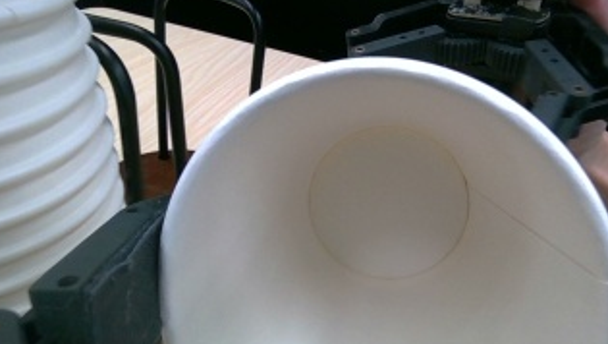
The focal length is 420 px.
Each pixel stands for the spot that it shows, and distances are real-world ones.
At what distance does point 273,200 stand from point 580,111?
12.8 cm

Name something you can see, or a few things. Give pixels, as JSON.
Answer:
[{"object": "cup", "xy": [390, 196]}]

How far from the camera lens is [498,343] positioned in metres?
0.082

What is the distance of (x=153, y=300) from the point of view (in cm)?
7.5

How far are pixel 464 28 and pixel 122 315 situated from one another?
20.0 cm

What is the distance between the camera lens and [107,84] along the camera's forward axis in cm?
40.3

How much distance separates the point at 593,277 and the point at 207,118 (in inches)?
13.60

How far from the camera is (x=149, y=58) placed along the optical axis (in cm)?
46.6

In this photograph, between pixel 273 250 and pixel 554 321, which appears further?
pixel 273 250

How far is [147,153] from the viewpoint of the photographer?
0.302m

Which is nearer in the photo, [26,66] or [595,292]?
[595,292]

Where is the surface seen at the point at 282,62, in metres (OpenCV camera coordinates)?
(-0.025, -0.133, 0.518)

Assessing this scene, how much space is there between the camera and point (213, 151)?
71mm

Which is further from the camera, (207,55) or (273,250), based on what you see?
(207,55)

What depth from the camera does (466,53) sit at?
20.3 cm

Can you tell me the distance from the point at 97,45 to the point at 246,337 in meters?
0.114

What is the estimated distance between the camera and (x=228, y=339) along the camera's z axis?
84 millimetres

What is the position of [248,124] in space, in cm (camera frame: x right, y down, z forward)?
(-0.9, -0.8, 7.1)
